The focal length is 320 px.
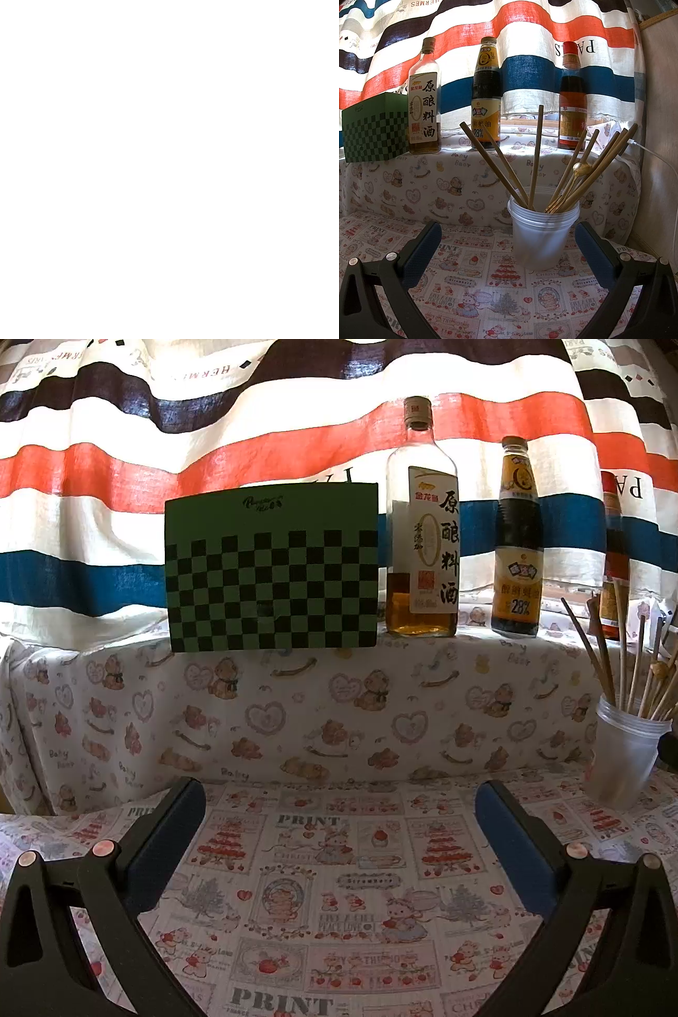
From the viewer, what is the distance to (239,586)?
0.769 feet

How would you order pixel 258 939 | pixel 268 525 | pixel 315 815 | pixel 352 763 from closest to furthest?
pixel 258 939
pixel 268 525
pixel 315 815
pixel 352 763

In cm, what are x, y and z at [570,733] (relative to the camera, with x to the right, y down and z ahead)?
(28.0, 6.5, 31.2)

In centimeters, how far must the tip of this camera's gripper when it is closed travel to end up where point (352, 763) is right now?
17.7

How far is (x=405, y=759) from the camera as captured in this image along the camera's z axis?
30.2 centimetres

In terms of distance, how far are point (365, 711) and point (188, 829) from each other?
8.57 inches

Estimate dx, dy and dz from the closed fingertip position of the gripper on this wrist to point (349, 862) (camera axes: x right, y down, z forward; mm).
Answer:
(9, 98, 82)

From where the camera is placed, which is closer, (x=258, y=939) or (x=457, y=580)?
(x=258, y=939)

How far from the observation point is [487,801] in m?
0.092

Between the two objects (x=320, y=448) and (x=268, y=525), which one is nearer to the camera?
(x=268, y=525)

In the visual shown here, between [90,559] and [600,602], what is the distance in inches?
25.02

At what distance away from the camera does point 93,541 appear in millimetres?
241

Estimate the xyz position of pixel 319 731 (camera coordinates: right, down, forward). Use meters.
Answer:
(-0.018, 0.048, 0.287)

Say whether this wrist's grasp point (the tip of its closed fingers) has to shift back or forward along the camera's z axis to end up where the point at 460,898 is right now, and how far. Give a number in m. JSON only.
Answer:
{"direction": "forward", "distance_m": 0.039}

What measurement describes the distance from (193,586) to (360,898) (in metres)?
0.263

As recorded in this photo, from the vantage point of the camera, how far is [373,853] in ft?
0.722

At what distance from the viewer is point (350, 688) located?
0.921 ft

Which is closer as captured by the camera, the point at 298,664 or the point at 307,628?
the point at 307,628

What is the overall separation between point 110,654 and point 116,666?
1.5 centimetres

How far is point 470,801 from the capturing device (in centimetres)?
27.6

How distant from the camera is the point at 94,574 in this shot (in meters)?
0.258

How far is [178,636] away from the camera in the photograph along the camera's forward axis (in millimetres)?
246

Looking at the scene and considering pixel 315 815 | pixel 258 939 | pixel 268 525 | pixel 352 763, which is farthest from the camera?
pixel 352 763

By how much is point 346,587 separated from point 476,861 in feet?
0.772

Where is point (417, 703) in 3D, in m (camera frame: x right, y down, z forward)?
(0.073, 0.024, 0.292)

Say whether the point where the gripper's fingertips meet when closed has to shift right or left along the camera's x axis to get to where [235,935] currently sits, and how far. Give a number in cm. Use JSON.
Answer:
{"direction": "left", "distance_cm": 6.2}

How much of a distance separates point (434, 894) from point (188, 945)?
165 millimetres
